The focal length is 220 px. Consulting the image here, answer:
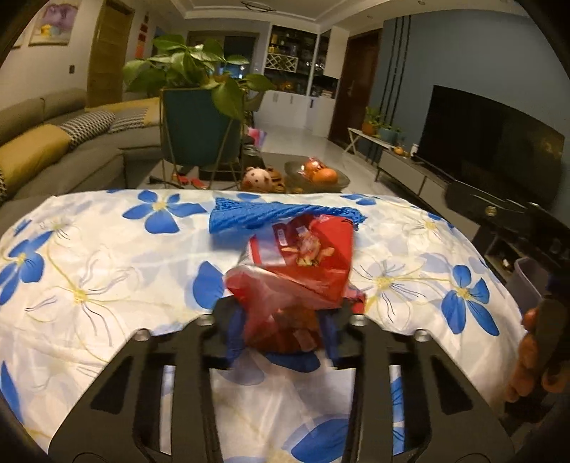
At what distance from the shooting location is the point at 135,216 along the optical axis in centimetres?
20.8

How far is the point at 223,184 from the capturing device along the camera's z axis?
612mm

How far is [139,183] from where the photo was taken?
1.15m

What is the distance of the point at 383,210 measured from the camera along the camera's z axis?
0.984ft

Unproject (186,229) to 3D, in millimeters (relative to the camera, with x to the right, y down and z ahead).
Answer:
(-100, 2, 211)

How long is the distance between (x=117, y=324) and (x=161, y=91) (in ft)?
1.24

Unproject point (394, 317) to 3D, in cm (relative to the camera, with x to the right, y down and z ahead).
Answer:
(9.0, 7.3, 14.7)

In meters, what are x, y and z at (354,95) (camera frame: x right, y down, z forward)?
(1.262, -2.340, 3.205)

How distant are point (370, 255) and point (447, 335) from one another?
11.7 centimetres

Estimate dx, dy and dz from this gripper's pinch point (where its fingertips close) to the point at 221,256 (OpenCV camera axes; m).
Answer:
(-0.054, -0.009, 0.056)

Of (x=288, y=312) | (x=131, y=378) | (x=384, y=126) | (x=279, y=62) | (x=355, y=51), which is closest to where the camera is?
(x=131, y=378)

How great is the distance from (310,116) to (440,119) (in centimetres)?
317.7

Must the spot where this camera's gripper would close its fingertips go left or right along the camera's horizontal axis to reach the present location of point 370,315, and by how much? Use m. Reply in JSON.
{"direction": "right", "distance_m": 0.069}

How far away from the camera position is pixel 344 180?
701 mm

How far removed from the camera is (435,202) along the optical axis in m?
1.44

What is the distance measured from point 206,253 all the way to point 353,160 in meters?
3.04

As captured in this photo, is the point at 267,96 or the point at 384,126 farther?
the point at 267,96

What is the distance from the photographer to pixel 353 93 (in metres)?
3.21

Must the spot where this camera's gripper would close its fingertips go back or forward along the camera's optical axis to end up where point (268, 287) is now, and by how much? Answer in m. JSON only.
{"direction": "back", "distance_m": 0.040}

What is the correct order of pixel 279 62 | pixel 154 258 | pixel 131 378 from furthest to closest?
pixel 279 62 → pixel 154 258 → pixel 131 378

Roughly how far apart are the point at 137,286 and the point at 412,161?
7.784 ft

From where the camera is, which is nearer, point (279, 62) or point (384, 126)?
point (384, 126)

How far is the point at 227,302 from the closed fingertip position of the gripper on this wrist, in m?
0.04

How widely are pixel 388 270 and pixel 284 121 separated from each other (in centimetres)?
482.3

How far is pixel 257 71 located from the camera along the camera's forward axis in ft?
12.30

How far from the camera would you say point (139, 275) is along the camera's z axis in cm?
14.5

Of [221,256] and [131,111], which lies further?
[131,111]
